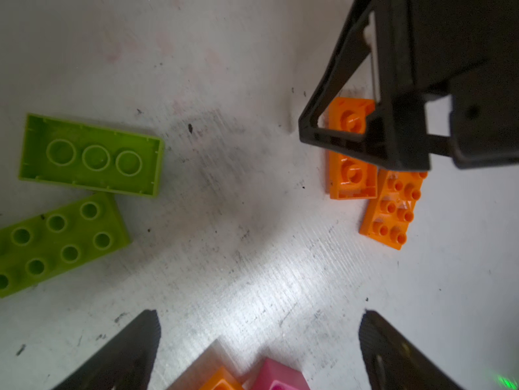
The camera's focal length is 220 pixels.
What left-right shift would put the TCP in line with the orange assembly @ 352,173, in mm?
64 millimeters right
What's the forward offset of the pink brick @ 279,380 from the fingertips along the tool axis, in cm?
1.1 centimeters
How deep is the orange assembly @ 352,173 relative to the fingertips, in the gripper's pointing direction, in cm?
8.0 centimeters
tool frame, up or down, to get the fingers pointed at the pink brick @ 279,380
down
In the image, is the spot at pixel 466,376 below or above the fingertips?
below
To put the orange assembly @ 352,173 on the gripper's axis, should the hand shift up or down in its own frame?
up
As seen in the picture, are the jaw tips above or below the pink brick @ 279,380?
above
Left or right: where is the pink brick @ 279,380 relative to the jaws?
right
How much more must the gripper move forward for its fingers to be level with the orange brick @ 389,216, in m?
0.075 meters
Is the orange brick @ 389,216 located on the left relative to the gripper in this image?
no
